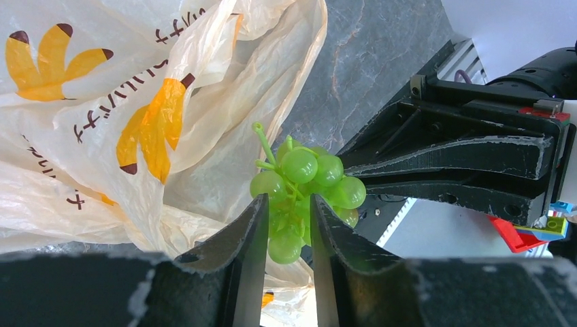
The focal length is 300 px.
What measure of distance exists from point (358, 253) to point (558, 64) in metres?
0.221

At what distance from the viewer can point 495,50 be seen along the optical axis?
58.6 cm

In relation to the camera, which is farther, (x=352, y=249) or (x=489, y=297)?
(x=352, y=249)

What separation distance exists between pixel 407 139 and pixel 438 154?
32 millimetres

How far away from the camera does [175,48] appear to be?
157mm

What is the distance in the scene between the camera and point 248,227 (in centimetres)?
10.0

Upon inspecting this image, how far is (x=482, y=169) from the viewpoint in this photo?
0.523 feet

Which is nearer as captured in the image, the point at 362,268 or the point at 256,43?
the point at 362,268

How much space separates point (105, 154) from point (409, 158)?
0.168 meters

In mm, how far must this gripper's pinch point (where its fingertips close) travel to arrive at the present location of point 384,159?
71

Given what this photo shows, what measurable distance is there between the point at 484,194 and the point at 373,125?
0.082 metres

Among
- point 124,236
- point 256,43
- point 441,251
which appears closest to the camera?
point 124,236

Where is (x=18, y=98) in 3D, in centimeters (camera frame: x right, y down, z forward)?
(-16.0, -3.9, 17.0)

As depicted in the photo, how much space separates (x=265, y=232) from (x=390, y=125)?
134 mm

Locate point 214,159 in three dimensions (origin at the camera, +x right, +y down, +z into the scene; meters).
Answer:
(-0.070, -0.005, 0.261)

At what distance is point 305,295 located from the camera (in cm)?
23.7

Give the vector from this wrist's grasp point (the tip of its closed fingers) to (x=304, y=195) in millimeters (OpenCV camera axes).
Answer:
(8, -1, 11)

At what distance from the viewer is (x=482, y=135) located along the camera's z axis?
16.2cm

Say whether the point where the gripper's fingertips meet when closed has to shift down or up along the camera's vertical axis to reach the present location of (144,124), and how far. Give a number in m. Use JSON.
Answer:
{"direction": "up", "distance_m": 0.039}

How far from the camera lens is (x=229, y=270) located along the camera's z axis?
0.198 feet

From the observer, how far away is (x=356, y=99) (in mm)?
425

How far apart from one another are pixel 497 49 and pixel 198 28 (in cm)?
64.3

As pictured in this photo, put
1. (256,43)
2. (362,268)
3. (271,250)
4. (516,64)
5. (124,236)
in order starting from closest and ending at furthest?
(362,268) → (271,250) → (124,236) → (256,43) → (516,64)

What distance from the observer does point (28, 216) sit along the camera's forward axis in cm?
17.3

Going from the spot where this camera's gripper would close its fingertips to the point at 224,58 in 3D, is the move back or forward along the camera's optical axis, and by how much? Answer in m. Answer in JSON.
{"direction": "forward", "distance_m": 0.046}

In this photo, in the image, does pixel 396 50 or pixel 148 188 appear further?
pixel 396 50

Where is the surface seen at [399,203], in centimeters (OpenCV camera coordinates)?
(16.6, 6.0, 46.1)
